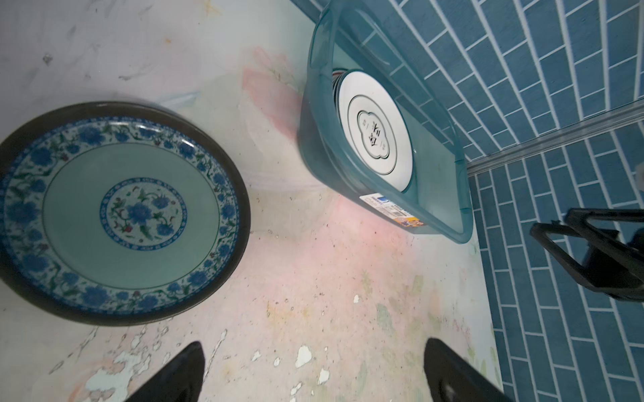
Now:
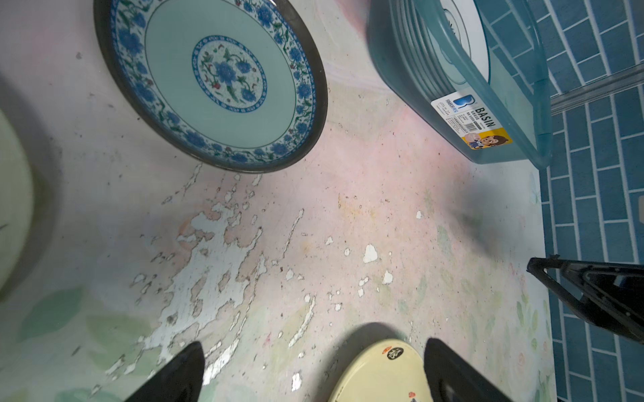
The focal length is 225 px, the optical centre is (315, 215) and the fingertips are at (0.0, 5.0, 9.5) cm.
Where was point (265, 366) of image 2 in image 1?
out of view
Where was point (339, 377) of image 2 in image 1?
out of view
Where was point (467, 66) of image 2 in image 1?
[375, 183]
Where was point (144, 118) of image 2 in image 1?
[27, 297]
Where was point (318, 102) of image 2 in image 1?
[241, 222]
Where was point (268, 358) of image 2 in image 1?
out of view
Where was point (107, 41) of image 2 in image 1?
out of view
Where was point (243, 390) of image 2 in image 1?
out of view
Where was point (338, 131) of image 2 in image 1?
[268, 238]
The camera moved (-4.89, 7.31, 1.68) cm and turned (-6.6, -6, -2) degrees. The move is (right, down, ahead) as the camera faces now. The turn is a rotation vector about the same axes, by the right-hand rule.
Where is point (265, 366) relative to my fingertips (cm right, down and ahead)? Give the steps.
Match in image 1: out of view, so can't triangulate
Depth ≈ 16.5 cm
Right of the camera ≈ -3.6 cm
Down from the camera ≈ 10.4 cm
Offset = (right, down, depth) - fingertips = (-3.6, 10.4, 16.5) - (0.0, 5.0, 9.5) = (-3.6, 5.4, 7.0) cm
Is that point where the fingertips would close? no
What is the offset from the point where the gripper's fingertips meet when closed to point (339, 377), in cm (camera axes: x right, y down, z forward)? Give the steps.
Match in image 1: out of view, so can't triangulate
Depth ≈ 19.9 cm
Right of the camera ≈ 2.2 cm
Down from the camera ≈ 13.4 cm
Offset = (right, down, depth) - fingertips = (2.2, 13.4, 19.9) - (0.0, 5.0, 9.5) = (2.2, 8.4, 10.4) cm
Is that point where the fingertips would close? no
